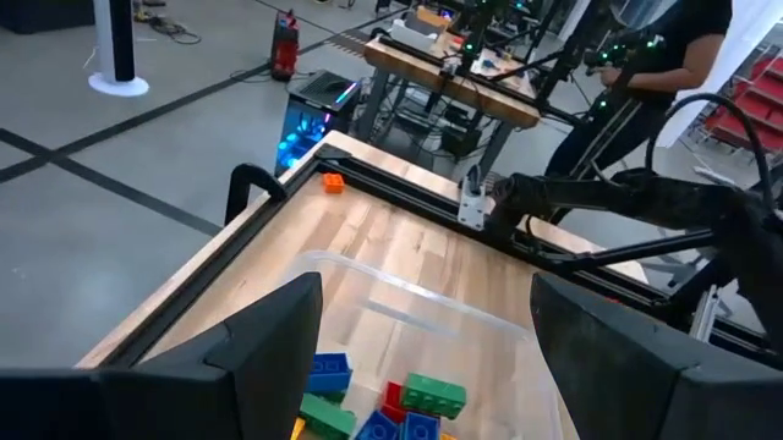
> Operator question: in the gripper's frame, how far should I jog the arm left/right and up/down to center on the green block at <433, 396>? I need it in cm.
right by 2.9 cm and down by 24.5 cm
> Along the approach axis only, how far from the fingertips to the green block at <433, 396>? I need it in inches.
roughly 8.6 in
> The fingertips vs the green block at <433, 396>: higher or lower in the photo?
higher
